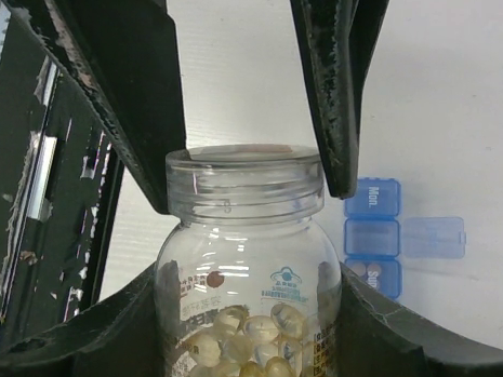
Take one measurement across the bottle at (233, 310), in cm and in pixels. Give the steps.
Actual size ≈ 4.7 cm
Opposite edges: (156, 310), (338, 310)
Size in pixels = 338 − 156 = 182 px
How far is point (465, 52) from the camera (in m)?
0.332
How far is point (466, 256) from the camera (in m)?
0.307
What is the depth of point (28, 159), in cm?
34.4
